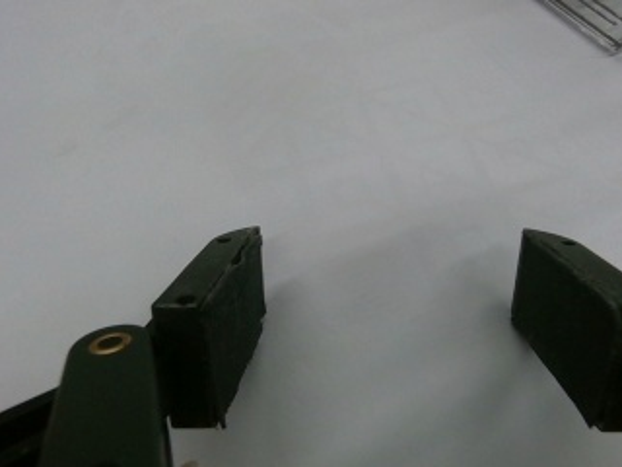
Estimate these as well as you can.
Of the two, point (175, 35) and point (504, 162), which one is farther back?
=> Point (175, 35)
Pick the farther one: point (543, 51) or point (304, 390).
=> Point (543, 51)
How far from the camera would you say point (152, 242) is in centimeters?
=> Around 12.7 cm
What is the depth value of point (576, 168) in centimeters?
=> Around 12.7 cm
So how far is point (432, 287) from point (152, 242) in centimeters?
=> Around 8.1 cm
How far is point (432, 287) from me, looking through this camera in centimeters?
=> Around 11.2 cm
